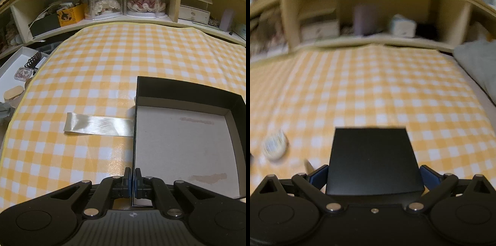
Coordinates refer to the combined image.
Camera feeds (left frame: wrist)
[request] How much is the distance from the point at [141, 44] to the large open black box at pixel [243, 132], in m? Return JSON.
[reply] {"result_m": 0.339}
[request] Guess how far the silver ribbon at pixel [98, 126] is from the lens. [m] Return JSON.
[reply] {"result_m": 0.228}
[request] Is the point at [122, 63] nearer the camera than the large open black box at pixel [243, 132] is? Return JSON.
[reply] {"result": false}
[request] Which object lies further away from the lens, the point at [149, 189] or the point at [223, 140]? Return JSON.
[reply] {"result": "point at [223, 140]"}
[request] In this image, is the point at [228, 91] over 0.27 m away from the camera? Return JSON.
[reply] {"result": false}
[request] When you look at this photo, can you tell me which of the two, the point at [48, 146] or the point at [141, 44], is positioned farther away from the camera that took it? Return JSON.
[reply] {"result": "point at [141, 44]"}
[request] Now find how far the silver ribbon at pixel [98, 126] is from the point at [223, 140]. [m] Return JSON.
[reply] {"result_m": 0.223}
